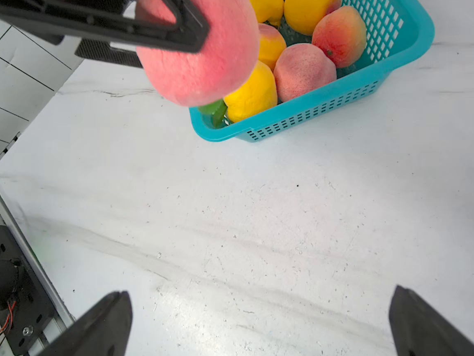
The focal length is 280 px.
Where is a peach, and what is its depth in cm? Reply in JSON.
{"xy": [340, 30], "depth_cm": 33.3}
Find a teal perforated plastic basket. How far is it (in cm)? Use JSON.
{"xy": [401, 30], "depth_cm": 29.7}
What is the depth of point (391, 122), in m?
0.352
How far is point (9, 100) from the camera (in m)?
0.579
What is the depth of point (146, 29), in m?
0.128
